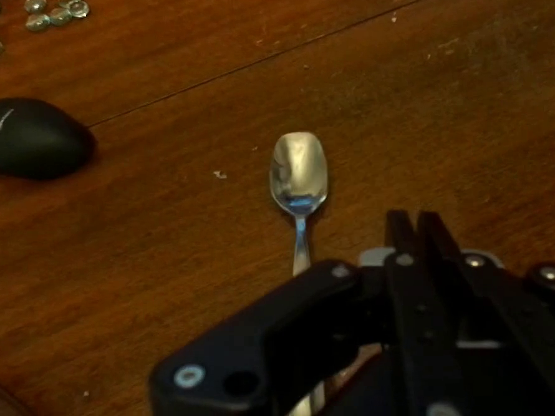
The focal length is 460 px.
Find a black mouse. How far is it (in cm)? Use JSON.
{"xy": [22, 138], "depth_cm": 32.1}
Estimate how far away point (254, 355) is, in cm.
9.1
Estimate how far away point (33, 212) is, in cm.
32.5
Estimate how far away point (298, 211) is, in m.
0.30
